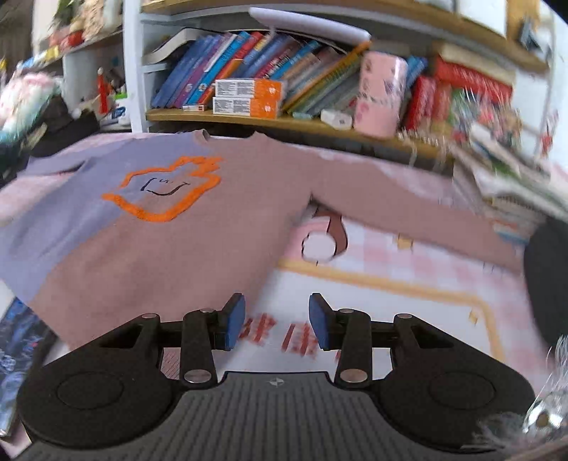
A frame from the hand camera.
Prompt: how far away is the surface at column 171, row 149 from the camera in this shot
In meters, please.
Response: About 0.431 meters

Prompt: Tell me the distance from the viewpoint to the surface at column 253, row 193. In meters, please.
Response: About 0.313 meters

Prompt: Identify the one closer to the camera: the surface at column 267, row 87 or the surface at column 228, row 442.
Response: The surface at column 228, row 442

Prompt: Judging from the image, how far is the surface at column 171, row 149 from the surface at column 333, row 173? In meters, please.
Response: About 0.282 meters

